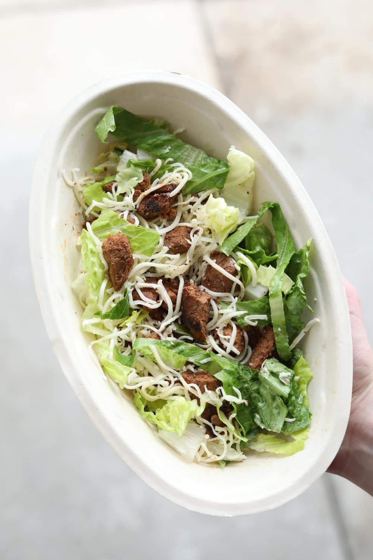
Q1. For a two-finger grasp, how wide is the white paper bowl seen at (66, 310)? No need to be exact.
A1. about 15 centimeters

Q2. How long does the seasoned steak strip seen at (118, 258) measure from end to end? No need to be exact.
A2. about 3 centimeters

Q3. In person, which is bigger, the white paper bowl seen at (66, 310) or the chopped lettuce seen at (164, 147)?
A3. the white paper bowl

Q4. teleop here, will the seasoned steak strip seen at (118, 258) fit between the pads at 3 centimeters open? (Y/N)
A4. Y

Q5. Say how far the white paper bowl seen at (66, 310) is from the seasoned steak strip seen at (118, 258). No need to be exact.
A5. about 4 centimeters

